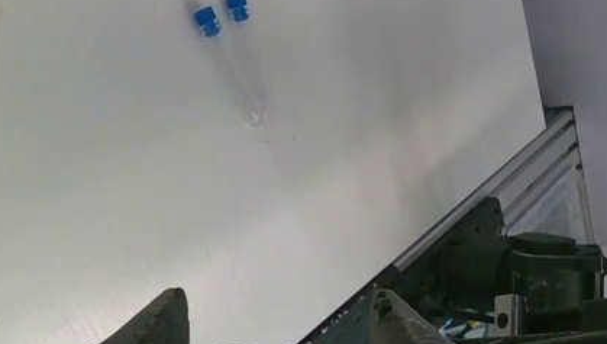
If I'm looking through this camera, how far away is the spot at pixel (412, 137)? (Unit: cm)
56.1

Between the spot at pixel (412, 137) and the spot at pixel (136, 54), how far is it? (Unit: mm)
272

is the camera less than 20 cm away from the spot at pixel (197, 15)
No

